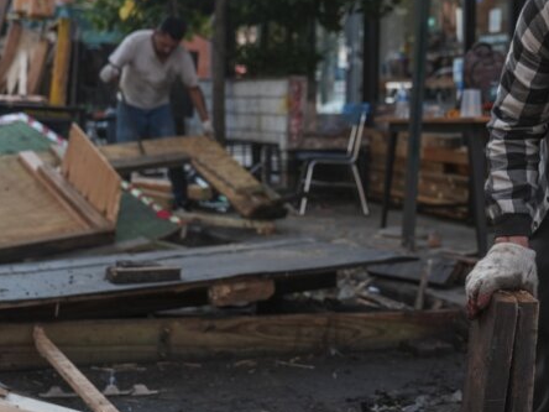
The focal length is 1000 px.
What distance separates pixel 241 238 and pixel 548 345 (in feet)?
17.8

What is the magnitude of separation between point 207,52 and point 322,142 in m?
21.4

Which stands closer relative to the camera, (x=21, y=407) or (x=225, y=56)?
(x=21, y=407)

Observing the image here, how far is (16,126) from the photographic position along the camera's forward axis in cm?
864

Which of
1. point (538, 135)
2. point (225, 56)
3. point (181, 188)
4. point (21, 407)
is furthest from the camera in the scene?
point (225, 56)

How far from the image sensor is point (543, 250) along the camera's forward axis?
9.21 ft

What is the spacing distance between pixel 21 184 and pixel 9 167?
314mm

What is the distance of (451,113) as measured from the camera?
7.46 m

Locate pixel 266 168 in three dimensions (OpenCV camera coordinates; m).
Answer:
(-0.09, -0.46, 12.33)

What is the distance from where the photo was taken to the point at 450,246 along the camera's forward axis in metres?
7.69

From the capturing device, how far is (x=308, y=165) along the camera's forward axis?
10.5 metres

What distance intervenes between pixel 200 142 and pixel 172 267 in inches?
180

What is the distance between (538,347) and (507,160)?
576mm

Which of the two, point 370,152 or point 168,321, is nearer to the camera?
point 168,321

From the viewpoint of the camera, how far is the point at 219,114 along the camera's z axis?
37.9ft

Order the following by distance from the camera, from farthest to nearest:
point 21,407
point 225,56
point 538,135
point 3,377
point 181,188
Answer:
point 225,56 → point 181,188 → point 3,377 → point 21,407 → point 538,135

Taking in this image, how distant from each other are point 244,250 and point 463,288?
1276 millimetres

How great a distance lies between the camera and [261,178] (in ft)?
39.9

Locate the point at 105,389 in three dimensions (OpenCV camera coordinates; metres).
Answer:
(-0.69, 0.76, 4.23)

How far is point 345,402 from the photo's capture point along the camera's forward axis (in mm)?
4159

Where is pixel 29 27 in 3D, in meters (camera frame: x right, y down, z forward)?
(-3.20, -2.34, 13.45)

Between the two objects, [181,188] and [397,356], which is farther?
[181,188]

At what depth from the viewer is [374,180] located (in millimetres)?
10856
